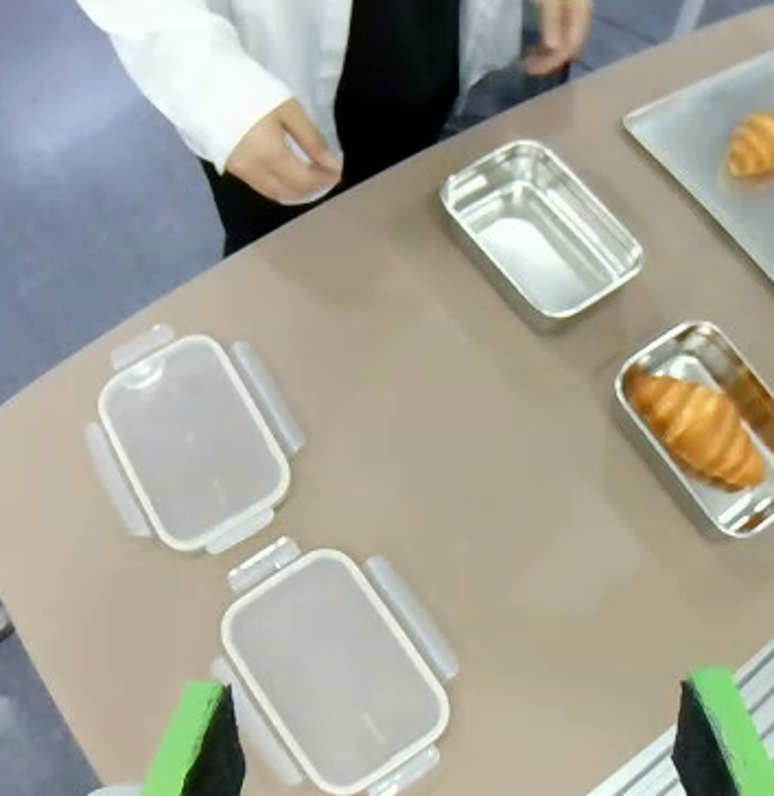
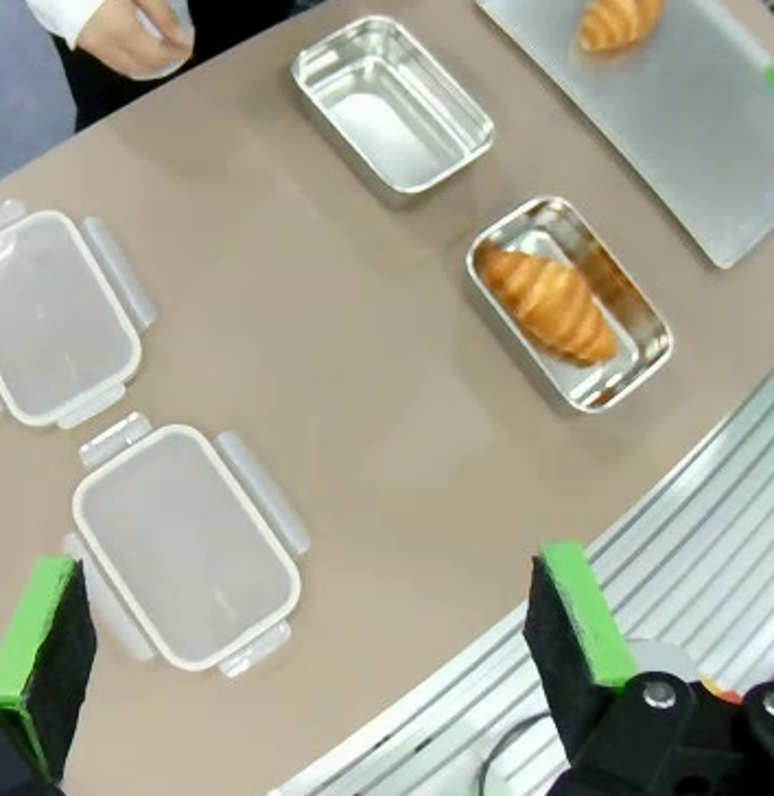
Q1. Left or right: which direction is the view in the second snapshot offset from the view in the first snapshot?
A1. Right

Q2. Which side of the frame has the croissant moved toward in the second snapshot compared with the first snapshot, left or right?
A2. Left

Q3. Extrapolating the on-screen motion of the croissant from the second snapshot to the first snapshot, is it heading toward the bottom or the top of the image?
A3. The bottom

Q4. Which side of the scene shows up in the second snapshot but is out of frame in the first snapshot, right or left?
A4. Right

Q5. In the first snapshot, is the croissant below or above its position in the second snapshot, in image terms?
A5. Below

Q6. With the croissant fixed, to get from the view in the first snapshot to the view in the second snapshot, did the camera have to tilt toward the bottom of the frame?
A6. Yes

